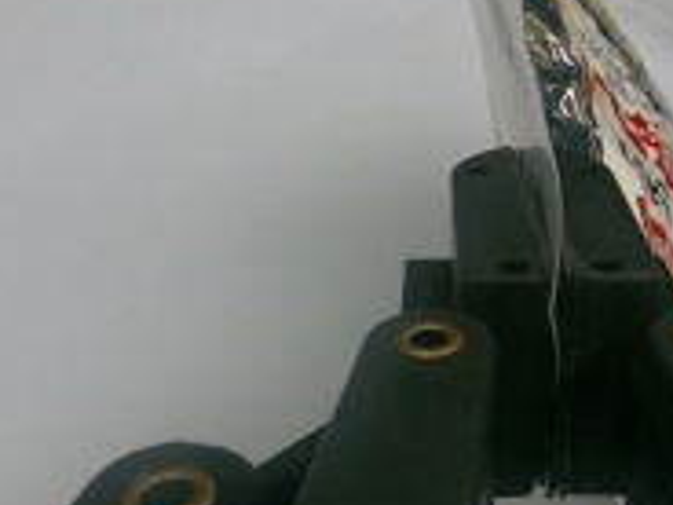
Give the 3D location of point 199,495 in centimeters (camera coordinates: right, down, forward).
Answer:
(-1.0, 1.8, 6.2)

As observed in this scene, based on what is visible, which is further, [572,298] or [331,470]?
[572,298]

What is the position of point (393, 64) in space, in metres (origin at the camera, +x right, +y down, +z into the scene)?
(0.027, -0.085, 0.360)

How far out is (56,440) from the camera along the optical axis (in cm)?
21.6

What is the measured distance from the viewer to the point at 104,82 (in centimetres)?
32.1

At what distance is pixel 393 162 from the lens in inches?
12.27

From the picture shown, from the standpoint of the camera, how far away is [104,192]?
28.0 cm

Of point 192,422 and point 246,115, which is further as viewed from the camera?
point 246,115

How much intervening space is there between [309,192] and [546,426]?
0.697ft

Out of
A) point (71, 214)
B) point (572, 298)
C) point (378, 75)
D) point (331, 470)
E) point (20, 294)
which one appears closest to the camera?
point (331, 470)

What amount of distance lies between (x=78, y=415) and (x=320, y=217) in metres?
0.10

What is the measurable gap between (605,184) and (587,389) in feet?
0.10

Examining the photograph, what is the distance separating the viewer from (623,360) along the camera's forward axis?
8.1cm

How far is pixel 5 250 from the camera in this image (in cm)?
25.7

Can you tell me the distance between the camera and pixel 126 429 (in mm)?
220

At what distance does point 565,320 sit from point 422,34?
0.32 m

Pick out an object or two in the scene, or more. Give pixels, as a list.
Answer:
- bag [630, 144]

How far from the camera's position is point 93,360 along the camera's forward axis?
0.23 meters
